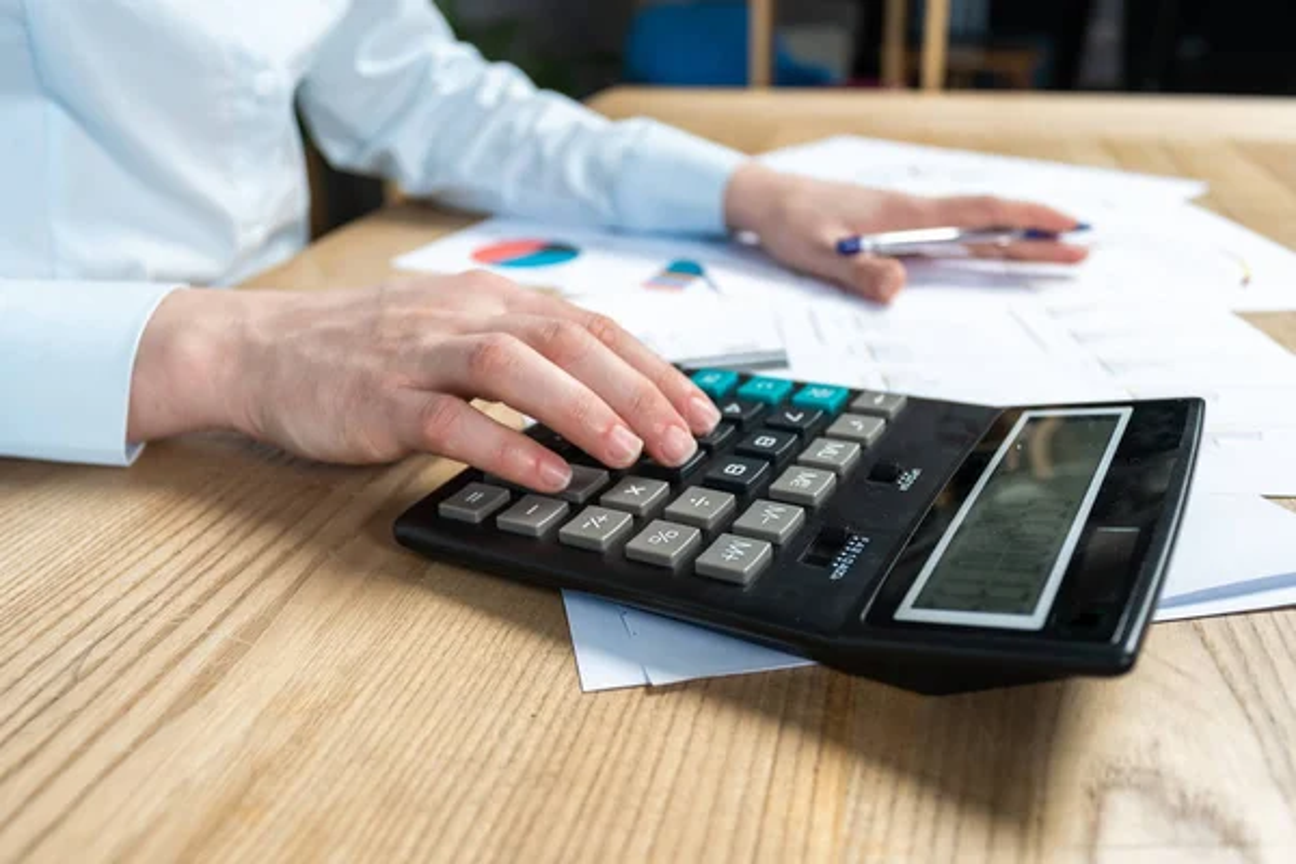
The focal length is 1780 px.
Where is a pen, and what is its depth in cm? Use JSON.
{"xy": [938, 238], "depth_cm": 70.7}
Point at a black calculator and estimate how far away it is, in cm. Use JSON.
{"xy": [862, 532], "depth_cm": 48.6}
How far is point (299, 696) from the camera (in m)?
0.462
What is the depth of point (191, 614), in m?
0.489
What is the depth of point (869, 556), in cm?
47.6
